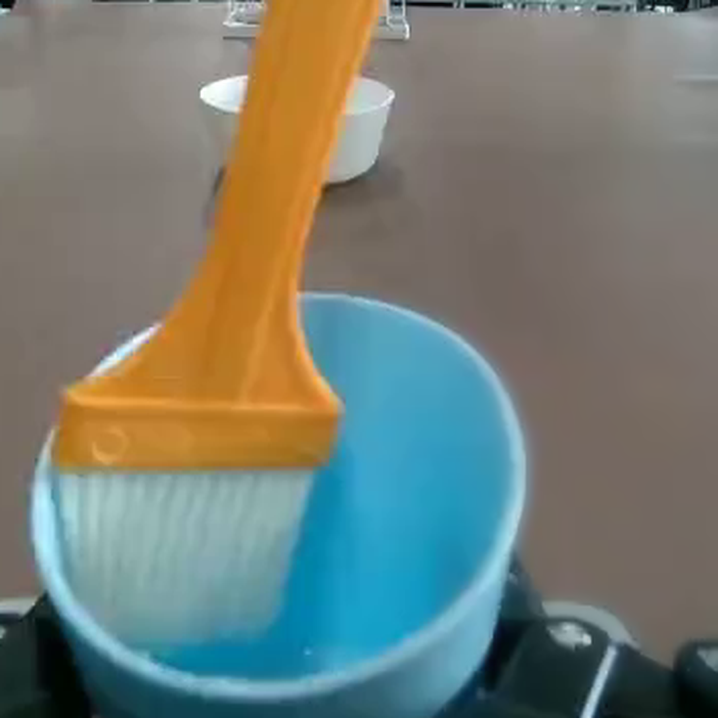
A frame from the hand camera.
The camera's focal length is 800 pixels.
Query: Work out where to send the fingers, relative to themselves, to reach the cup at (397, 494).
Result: right by 1.7 centimetres, up by 1.5 centimetres, back by 1.0 centimetres
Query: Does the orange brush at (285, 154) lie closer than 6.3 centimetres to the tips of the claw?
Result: nope
